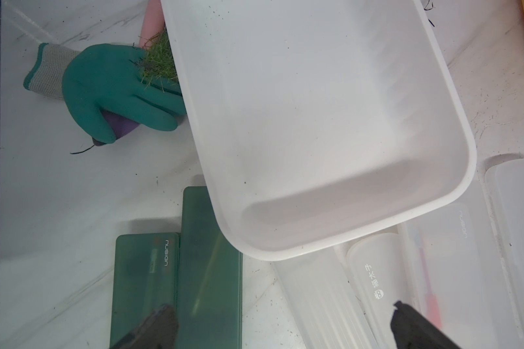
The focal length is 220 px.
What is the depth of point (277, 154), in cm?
27.3
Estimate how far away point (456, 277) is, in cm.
23.3
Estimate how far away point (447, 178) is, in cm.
21.1
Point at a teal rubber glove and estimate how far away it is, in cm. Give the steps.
Position in the image: (103, 84)
Opposite edges: (65, 101), (167, 80)
Apparent span = sqrt((167 - 65)^2 + (101 - 80)^2) = 104 px
Real span ≈ 13.0 cm
Distance = focal length * real span / apparent span = 220 * 13.0 / 104 = 27.5 cm
